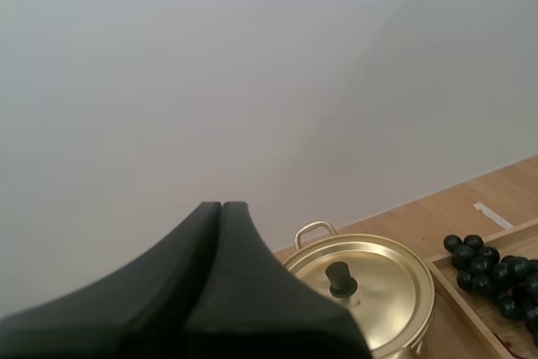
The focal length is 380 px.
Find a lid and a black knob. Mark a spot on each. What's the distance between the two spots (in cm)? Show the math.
Lid: pixel (368, 272), depth ≈ 38.6 cm
Black knob: pixel (343, 285), depth ≈ 36.5 cm
Difference across the image ≈ 3.0 cm
Depth difference = 38.6 − 36.5 = 2.1 cm
Distance = √(difference across the image² + depth difference²) = √(3.0² + 2.1²) = 3.7 cm
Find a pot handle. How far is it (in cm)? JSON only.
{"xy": [313, 225], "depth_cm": 46.5}
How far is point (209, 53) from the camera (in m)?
0.481
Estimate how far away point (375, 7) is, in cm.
49.3
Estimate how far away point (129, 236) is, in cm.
54.9
